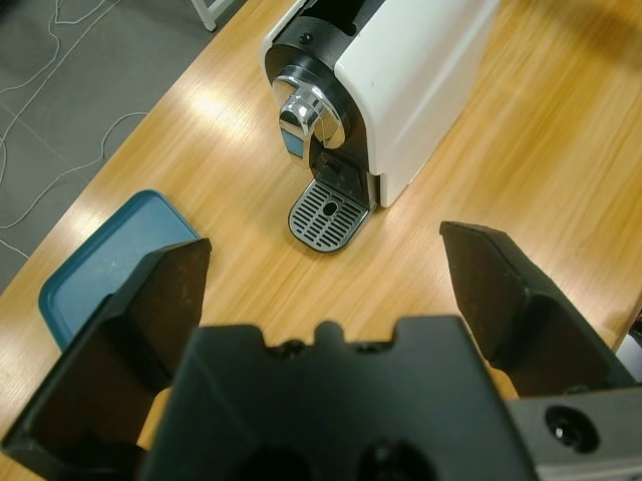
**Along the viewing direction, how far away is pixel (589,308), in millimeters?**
approximately 307 millimeters

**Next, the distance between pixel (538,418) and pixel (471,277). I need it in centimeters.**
approximately 5.9 centimeters

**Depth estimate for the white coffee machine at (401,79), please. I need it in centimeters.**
approximately 20.2 centimeters

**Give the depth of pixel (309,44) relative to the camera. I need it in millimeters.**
approximately 180 millimeters

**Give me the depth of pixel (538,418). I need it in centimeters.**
approximately 4.7 centimeters

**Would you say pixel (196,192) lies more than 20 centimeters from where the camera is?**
yep

